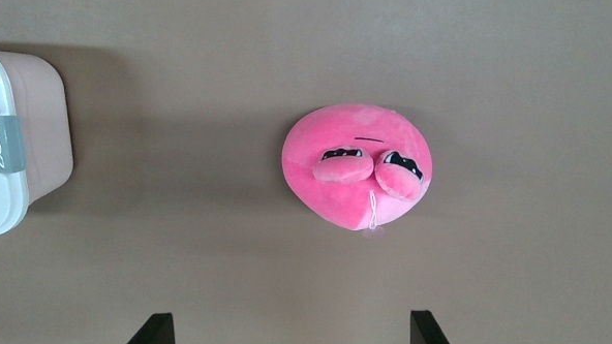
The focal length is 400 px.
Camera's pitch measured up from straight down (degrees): 16 deg
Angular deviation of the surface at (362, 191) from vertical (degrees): 71 deg
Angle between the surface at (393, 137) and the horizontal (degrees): 53 deg
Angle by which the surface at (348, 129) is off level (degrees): 46 deg
